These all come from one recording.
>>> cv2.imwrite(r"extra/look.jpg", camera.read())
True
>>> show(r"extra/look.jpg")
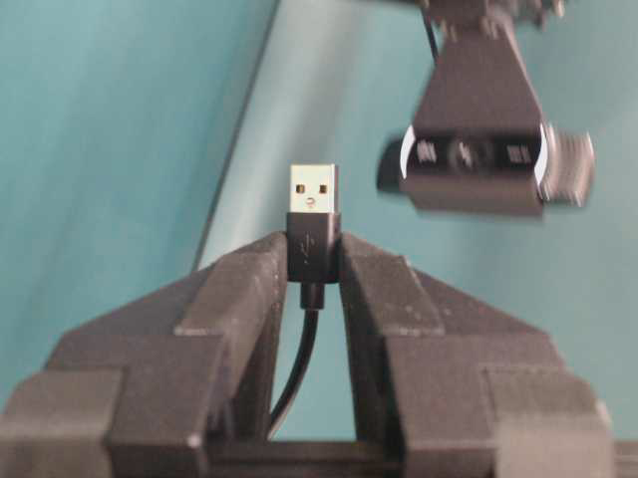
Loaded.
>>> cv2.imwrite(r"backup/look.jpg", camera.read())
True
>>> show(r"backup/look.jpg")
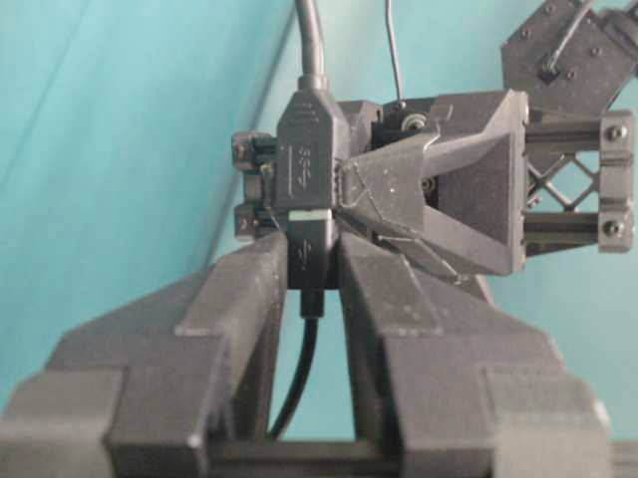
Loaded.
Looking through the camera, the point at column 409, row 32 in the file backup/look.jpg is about 51 cm away.
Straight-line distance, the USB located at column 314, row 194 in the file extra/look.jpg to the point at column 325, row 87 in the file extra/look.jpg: 51 cm.
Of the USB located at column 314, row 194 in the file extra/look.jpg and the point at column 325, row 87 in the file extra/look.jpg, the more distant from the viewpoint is the point at column 325, row 87 in the file extra/look.jpg.
